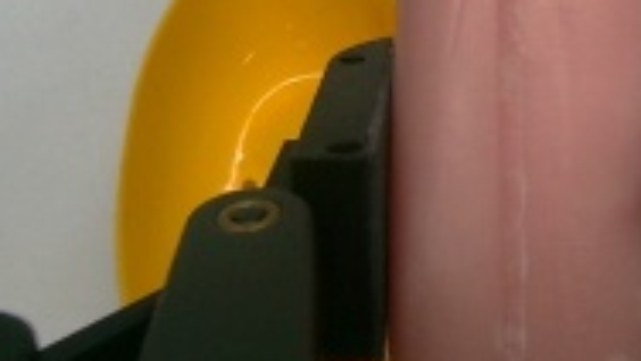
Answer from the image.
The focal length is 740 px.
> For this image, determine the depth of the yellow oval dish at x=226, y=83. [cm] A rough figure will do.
19 cm
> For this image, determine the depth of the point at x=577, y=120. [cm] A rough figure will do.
8 cm
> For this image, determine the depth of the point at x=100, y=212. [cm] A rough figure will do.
23 cm
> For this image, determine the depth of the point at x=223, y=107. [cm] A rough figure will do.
19 cm
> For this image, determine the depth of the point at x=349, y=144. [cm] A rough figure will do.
8 cm
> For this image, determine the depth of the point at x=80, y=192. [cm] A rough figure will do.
23 cm
